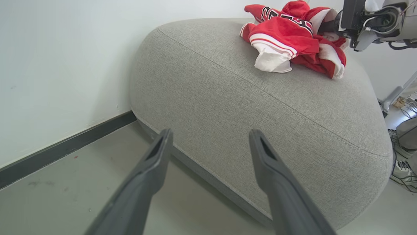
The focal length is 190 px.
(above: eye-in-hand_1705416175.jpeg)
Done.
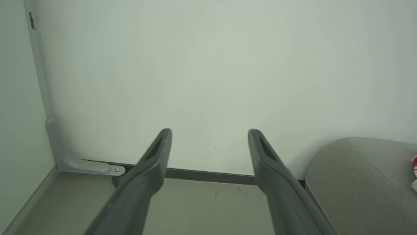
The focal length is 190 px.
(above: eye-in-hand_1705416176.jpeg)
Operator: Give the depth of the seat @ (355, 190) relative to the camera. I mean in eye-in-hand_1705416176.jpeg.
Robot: Around 51.6 centimeters
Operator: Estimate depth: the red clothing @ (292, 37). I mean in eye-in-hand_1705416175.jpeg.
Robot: Around 32.0 centimeters
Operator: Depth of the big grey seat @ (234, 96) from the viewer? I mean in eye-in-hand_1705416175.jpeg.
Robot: Around 32.7 centimeters
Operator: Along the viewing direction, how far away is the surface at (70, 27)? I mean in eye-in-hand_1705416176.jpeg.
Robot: Around 44.4 centimeters
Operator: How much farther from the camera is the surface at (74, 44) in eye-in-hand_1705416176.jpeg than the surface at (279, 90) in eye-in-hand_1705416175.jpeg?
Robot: 15.0 centimeters
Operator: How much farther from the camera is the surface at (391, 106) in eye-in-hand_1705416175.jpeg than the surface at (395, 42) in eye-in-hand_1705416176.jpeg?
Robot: 105.3 centimeters
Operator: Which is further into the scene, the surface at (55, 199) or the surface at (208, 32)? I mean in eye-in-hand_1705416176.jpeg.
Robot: The surface at (55, 199)
